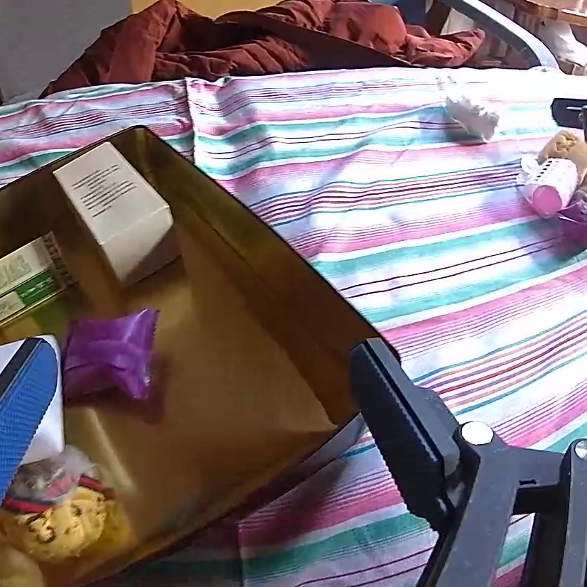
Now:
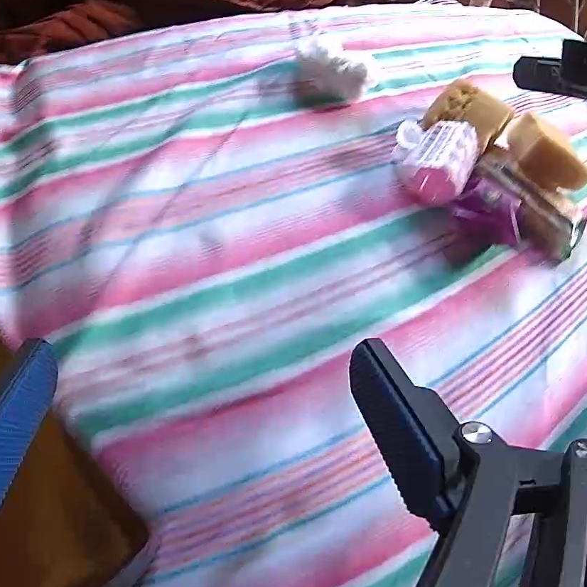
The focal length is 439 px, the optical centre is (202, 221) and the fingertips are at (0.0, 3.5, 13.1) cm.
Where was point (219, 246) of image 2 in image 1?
[403, 224]
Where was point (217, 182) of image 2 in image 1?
[398, 183]
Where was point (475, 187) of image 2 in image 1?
[575, 203]
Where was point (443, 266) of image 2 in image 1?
[553, 257]
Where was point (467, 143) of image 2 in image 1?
[570, 174]
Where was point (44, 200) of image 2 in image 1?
[266, 178]
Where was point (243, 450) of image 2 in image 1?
[430, 352]
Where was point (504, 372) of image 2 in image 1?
out of view
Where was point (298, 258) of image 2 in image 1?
[456, 238]
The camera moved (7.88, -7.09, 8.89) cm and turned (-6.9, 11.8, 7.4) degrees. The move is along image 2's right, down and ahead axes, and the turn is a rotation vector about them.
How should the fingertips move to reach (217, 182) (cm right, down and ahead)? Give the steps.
In image 1: (398, 183)
Lens distortion: too large to triangulate
Depth: about 29.4 cm
Right of the camera = (x - centre x) * depth / focal length = (217 - 202) * 29.4 / 439 = 1.0 cm
Down from the camera = (y - centre y) * depth / focal length = (182 - 221) * 29.4 / 439 = -2.6 cm
From the fingertips = (right, down, depth) - fingertips = (1.0, -2.6, 29.4) - (0.0, 3.5, 13.1) = (1.0, -6.1, 16.3) cm
Would closing now pinch that exact spot? no
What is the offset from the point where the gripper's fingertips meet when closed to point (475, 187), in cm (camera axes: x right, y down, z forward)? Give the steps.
In image 1: (575, 203)
Lens distortion: too large to triangulate
Depth: about 26.6 cm
Right of the camera: about 19.3 cm
Down from the camera: about -2.4 cm
From the fingertips = (right, down, depth) - fingertips = (19.3, -2.4, 26.6) - (0.0, 3.5, 13.1) = (19.3, -5.9, 13.5) cm
Would closing now pinch that exact spot? no
